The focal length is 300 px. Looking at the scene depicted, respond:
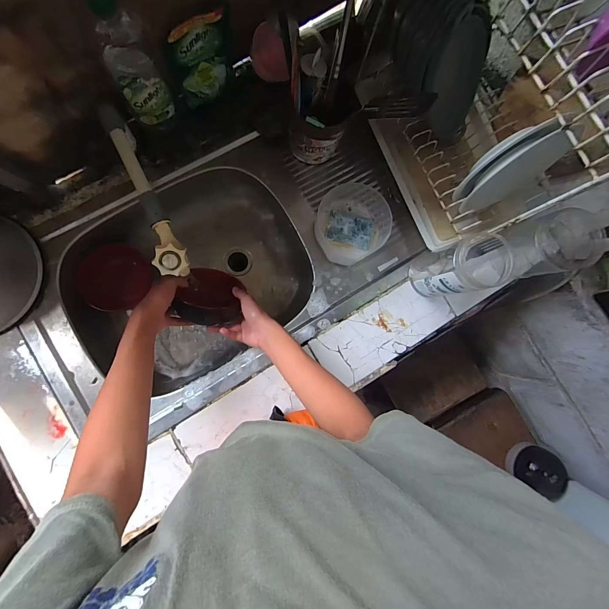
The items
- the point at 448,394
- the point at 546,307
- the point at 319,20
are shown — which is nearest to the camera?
the point at 319,20

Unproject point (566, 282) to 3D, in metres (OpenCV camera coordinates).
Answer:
(0.606, -0.054, 0.725)

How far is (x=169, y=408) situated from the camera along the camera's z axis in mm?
558

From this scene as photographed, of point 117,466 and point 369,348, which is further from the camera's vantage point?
point 369,348

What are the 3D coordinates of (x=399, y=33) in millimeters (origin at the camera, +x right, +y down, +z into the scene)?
(165, -474, 506)

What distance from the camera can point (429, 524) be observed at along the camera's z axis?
0.19m

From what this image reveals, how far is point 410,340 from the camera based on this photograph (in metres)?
0.63

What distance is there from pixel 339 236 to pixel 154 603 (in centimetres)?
55.2

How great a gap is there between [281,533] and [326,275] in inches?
18.98

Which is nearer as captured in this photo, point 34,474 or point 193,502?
point 193,502

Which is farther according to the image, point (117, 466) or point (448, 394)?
point (448, 394)

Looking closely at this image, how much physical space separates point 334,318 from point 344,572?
0.46m

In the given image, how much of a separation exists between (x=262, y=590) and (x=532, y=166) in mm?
713

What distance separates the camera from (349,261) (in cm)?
62.1

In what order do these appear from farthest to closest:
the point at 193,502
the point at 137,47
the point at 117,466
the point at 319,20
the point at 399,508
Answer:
1. the point at 319,20
2. the point at 137,47
3. the point at 117,466
4. the point at 193,502
5. the point at 399,508

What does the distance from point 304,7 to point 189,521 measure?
847 mm

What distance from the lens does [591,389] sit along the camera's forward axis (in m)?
0.83

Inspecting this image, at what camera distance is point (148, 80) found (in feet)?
1.43

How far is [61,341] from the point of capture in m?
0.54

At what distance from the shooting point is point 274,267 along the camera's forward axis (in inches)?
28.46

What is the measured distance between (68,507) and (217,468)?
122 millimetres

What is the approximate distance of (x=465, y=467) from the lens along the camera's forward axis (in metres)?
0.23

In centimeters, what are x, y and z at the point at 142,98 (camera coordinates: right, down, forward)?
(-26.6, -34.0, 46.0)
